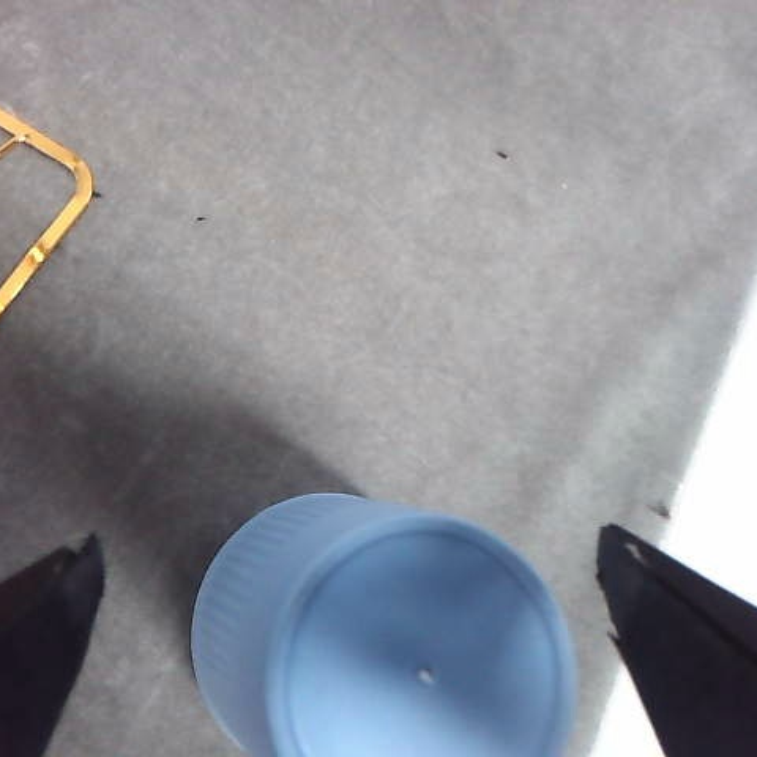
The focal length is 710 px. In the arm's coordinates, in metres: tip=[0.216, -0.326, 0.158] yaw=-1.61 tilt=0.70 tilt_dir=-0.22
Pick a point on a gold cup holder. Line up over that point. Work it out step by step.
Gold cup holder: at (37, 256)
Spot straight below the gripper: (355, 552)
Error right in the image ~ -0.098 m
Error up in the image ~ 0.114 m
Image right, in the arm's axes = (cos(yaw), sin(yaw)) = (cos(-1.61), sin(-1.61)) = (-0.039, -0.999)
Image up, in the arm's axes = (-sin(yaw), cos(yaw)) = (0.999, -0.039)
Move = error right * image right + error up * image up = -0.098 * (-0.039, -0.999) + 0.114 * (0.999, -0.039) = (0.118, 0.093) m
Target = tip + move = (0.216, -0.326) + (0.118, 0.093) = (0.334, -0.233) m
Length of the move = sqrt(0.118**2 + 0.093**2) = 0.150 m
Lined up to begin with (within 0.02 m)? 0.150 >= 0.02, so no
